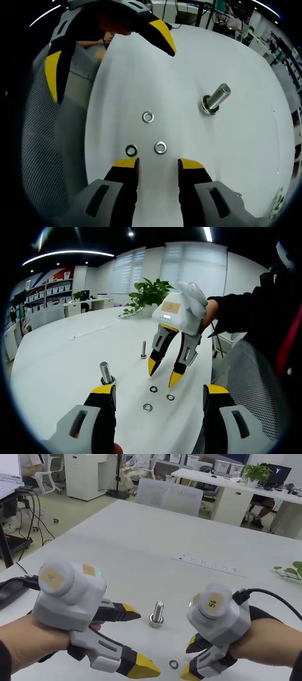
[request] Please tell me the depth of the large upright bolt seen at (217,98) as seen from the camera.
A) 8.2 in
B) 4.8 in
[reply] B
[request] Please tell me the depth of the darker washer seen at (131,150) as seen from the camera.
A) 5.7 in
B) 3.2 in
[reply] A
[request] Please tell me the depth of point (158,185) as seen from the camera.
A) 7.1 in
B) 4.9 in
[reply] B
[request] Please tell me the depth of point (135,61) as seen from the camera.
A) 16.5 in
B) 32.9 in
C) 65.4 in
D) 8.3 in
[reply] D
